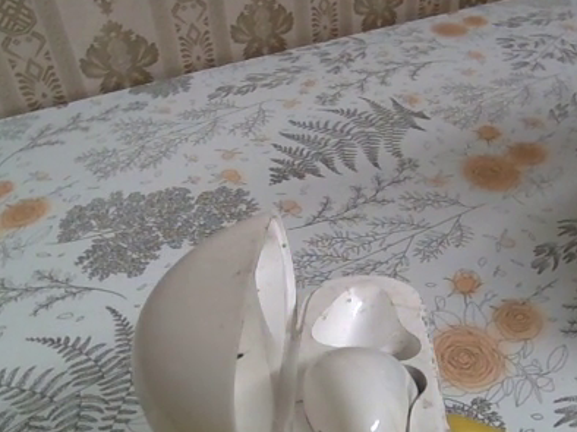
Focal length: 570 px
how far apart the spot at pixel (519, 50) and the spot at pixel (50, 196)
I need it in cm.

They're about 46.2 cm apart.

So is the spot at pixel (50, 196) further from the camera than 80 cm, would you say? Yes or no?

No.

Depth-wise, which is further back, the spot at pixel (451, 132) or the spot at pixel (519, 50)?

That's the spot at pixel (519, 50).

Between the spot at pixel (451, 132) and the spot at pixel (173, 337), how far is it, in cm?

About 43.1 cm apart.

Could you estimate how far the spot at pixel (284, 382) is from the camera, in cm?

That's 7.5 cm.

